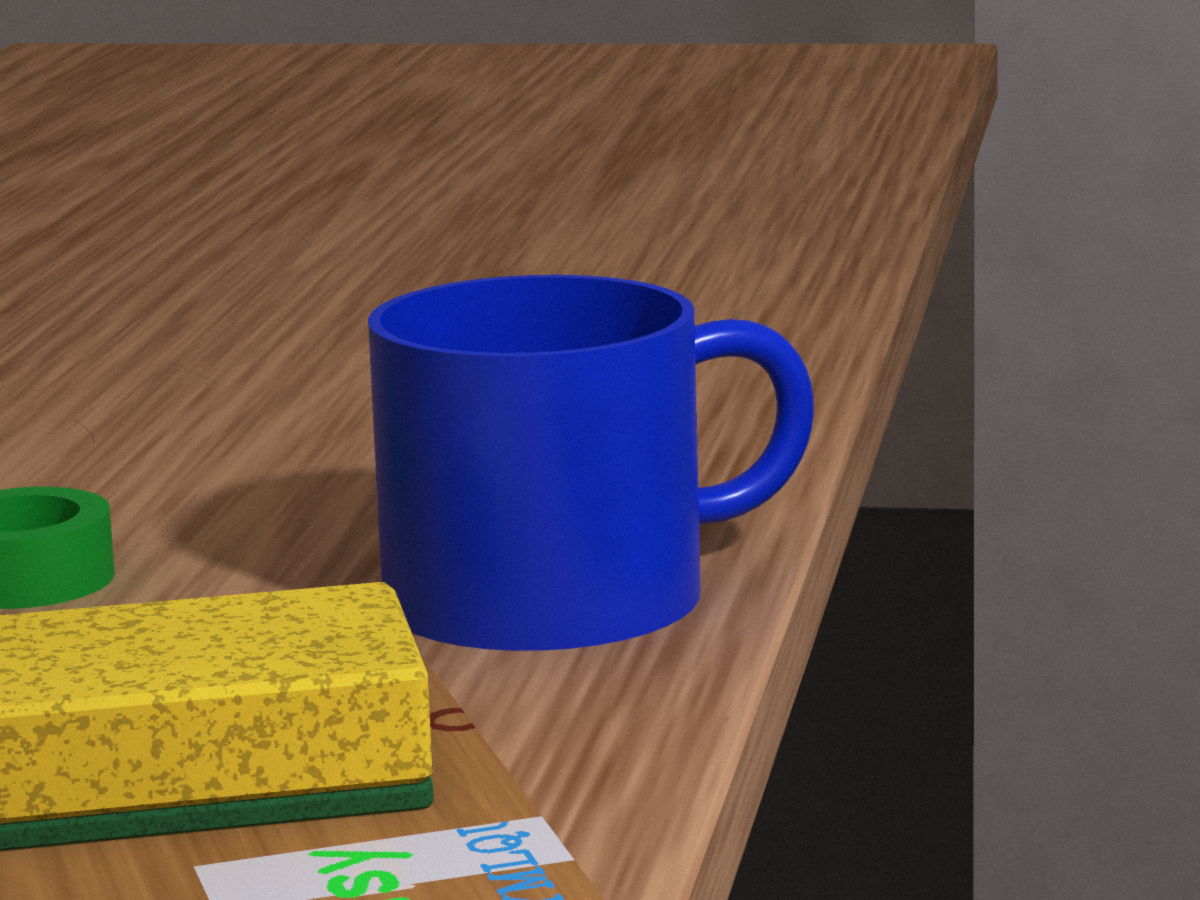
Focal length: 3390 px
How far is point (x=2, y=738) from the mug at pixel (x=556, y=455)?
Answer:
172 mm
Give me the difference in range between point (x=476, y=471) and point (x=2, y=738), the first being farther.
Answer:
112 mm
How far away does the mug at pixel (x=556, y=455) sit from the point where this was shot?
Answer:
840 mm
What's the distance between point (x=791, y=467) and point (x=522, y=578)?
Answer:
95 mm
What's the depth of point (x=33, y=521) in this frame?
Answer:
932 mm
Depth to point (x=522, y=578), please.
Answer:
849 mm
